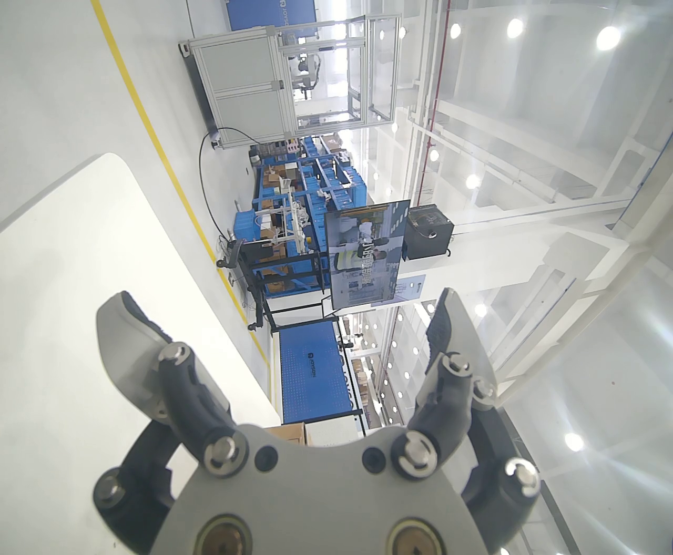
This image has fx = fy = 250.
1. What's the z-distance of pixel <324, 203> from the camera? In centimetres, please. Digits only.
381.3
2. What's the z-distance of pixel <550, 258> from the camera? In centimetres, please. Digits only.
391.1
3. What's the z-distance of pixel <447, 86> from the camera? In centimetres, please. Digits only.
447.6
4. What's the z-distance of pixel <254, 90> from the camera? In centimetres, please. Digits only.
248.5
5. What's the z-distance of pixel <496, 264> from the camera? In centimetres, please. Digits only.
392.2
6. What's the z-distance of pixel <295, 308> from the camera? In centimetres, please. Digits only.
376.3
